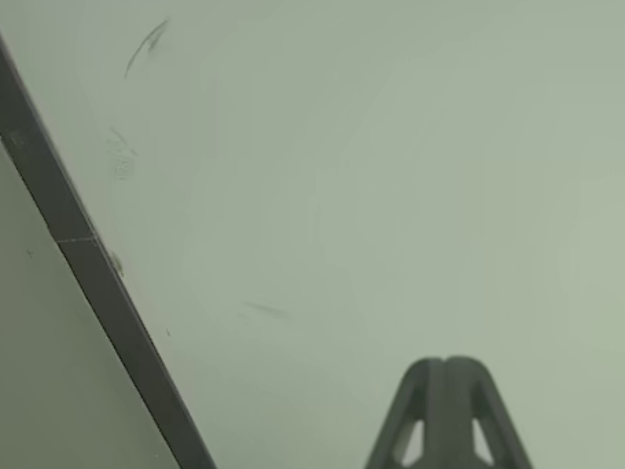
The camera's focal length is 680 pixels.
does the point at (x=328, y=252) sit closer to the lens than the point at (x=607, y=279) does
No.

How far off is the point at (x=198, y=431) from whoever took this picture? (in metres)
0.781

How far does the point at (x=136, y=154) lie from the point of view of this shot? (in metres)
0.631

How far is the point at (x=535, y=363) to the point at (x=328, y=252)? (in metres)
0.213

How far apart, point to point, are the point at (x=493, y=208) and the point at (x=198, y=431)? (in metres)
0.435

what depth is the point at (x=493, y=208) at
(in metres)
0.547

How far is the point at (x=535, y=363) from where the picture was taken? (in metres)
0.578

